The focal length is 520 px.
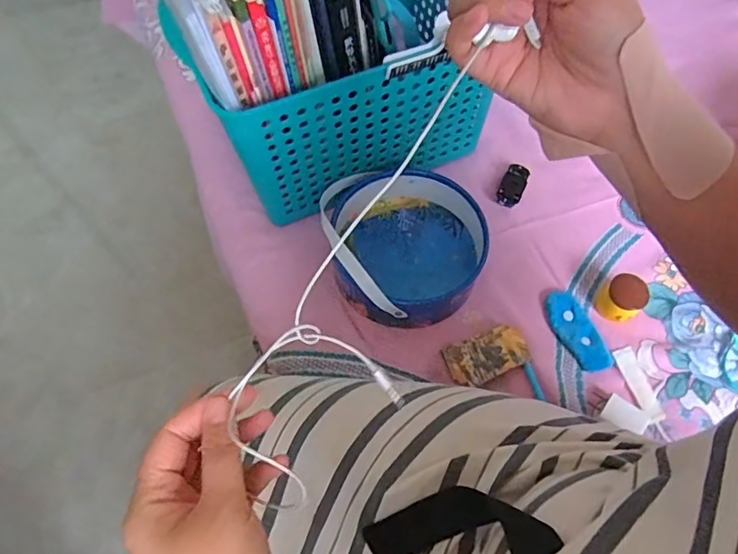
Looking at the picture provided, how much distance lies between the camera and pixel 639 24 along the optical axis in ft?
0.85

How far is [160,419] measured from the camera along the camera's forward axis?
1.15m

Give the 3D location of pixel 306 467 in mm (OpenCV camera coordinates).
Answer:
(-54, 165, 458)

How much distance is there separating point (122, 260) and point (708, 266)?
3.858ft

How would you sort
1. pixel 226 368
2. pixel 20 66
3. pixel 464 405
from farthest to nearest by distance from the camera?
pixel 20 66 → pixel 226 368 → pixel 464 405

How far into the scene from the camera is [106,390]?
113.3 centimetres

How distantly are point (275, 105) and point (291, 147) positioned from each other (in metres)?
0.06

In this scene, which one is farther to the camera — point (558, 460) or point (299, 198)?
point (299, 198)

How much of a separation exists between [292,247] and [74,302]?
0.74m

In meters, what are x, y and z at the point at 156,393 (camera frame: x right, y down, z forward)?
(-0.458, 0.253, 1.166)

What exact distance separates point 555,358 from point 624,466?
0.796 feet

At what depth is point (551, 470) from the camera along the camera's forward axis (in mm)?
382

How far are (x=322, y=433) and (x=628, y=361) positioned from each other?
0.36 metres

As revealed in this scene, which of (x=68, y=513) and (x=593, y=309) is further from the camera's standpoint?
(x=68, y=513)

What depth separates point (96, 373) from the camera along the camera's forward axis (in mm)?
1138

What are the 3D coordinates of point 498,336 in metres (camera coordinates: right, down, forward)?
(0.147, 0.067, 0.581)

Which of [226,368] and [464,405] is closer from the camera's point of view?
[464,405]

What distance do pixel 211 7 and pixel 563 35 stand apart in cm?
27.9

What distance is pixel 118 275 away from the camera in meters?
1.20

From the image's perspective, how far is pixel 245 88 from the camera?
0.50m

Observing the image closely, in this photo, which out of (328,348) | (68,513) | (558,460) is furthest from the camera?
(68,513)

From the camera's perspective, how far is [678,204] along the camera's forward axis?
0.30 meters

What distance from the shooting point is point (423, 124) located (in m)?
0.60
